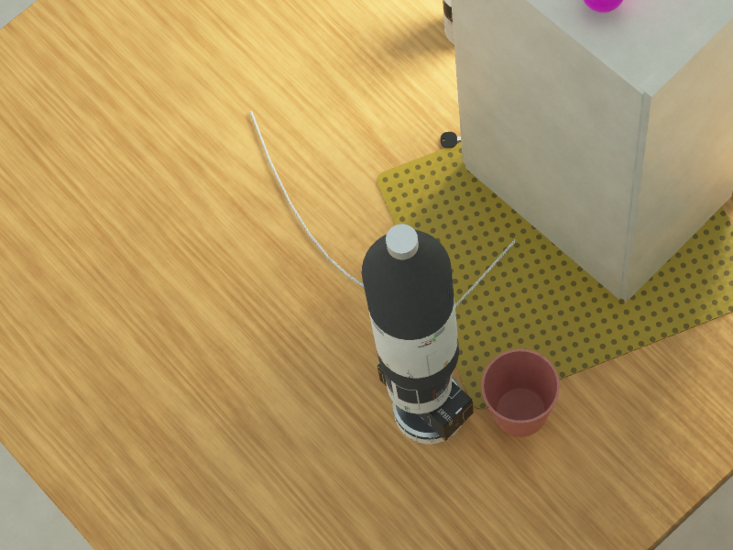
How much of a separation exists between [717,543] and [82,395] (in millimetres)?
1151

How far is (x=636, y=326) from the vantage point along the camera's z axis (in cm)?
236.6

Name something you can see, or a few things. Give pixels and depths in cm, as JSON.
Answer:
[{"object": "key", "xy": [449, 139], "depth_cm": 247.4}]

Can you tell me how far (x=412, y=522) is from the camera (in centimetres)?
229.9

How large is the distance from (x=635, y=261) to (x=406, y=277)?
0.456m

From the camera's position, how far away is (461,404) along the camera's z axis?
7.408 feet

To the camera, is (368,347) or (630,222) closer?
(630,222)

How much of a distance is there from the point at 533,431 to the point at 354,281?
0.959 feet

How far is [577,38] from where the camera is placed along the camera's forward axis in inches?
75.57

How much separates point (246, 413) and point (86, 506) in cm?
21.6

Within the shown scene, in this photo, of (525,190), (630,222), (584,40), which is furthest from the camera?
(525,190)

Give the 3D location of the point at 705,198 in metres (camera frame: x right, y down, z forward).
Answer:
(0.394, -0.089, 2.324)

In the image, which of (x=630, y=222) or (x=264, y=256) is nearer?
(x=630, y=222)

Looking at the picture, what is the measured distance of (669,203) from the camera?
2213mm

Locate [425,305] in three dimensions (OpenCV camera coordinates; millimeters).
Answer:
(57, 30, 1936)

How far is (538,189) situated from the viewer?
7.590 ft

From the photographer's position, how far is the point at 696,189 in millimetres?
2265

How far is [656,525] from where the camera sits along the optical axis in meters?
2.277
